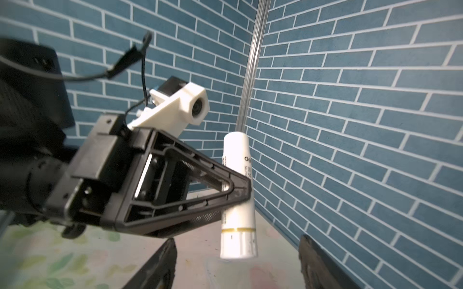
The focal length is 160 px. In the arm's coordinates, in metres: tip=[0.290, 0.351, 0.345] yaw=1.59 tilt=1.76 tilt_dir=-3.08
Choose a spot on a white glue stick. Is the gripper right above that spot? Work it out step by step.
White glue stick: at (238, 240)
Going straight down, the gripper lands at: (229, 259)
Offset right in the picture ≈ 0.005 m
Offset up in the picture ≈ 0.008 m
Picture right, in the arm's axes = (cos(yaw), sin(yaw)) = (cos(1.59), sin(1.59)) = (-0.019, 1.000)
Picture up, in the arm's axes = (-sin(yaw), cos(yaw)) = (-1.000, -0.019)
Move = offset right * picture right + offset up * picture up = 0.005 * (-0.019, 1.000) + 0.008 * (-1.000, -0.019) = (-0.008, 0.005) m
Goal = tip + move = (0.290, 0.351) + (-0.008, 0.005) = (0.282, 0.356) m
Distance to move = sqrt((-0.008)^2 + 0.005^2) = 0.009 m
Lined up (within 0.02 m)? 0.009 < 0.02, so yes
